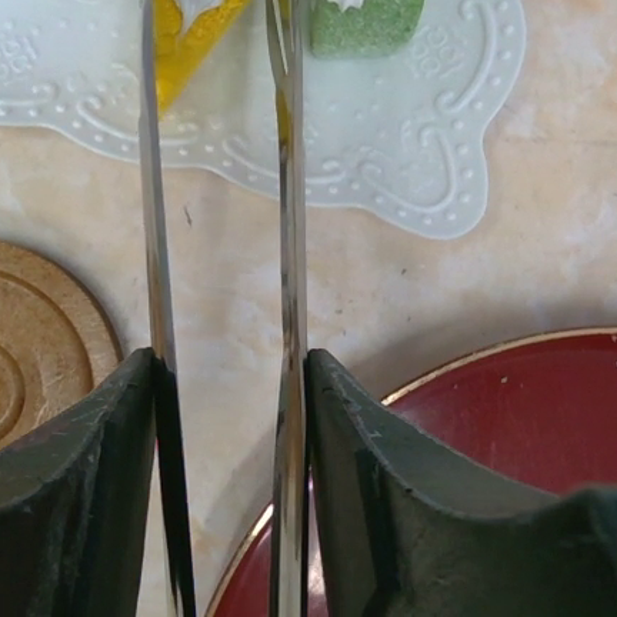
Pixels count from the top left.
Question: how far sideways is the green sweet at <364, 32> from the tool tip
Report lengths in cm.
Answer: 4.2 right

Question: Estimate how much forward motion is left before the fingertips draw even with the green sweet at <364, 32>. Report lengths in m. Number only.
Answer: 0.113

